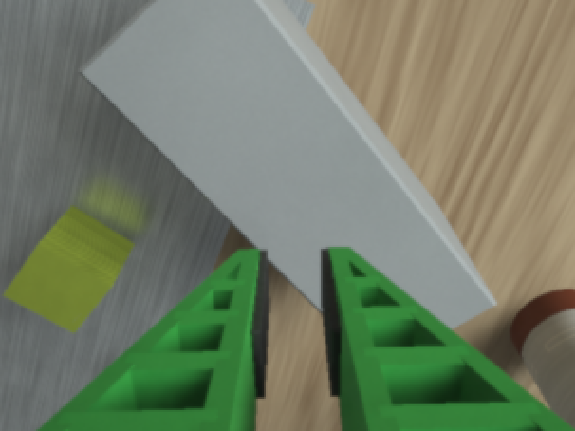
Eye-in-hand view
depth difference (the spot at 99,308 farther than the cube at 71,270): 5.1 cm.
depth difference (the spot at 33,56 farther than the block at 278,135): 5.8 cm.
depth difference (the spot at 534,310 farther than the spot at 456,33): 5.7 cm.
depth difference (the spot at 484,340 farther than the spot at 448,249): 11.1 cm.
